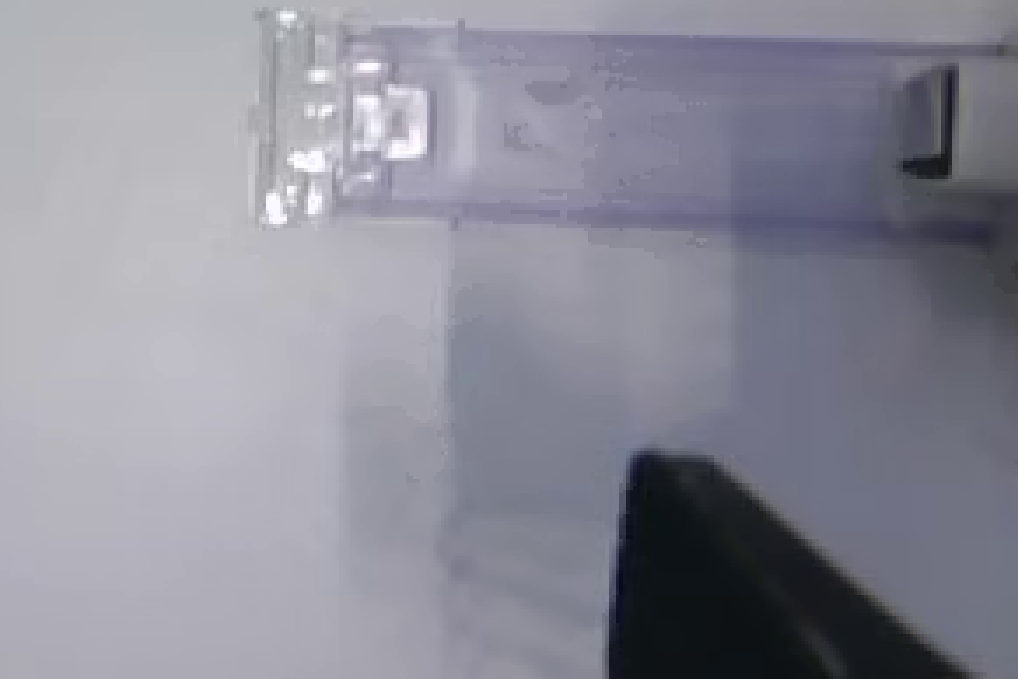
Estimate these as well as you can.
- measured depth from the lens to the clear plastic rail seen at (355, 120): 30.5 cm
